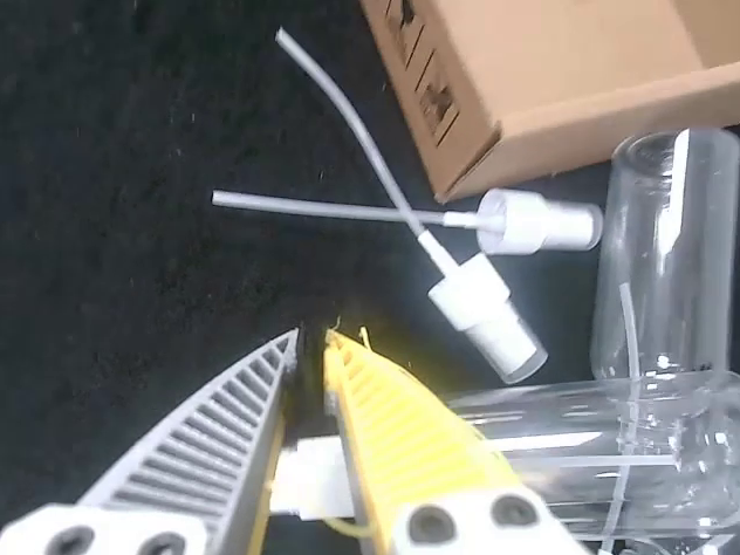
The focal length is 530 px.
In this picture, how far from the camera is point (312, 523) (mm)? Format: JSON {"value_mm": 168}
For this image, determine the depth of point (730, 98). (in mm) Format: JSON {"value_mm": 192}
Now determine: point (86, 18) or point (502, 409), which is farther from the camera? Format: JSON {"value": "point (86, 18)"}
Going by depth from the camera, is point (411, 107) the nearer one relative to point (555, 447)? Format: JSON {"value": false}
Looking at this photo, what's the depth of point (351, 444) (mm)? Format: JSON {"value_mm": 101}
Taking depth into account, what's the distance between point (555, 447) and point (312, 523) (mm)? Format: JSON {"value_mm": 78}
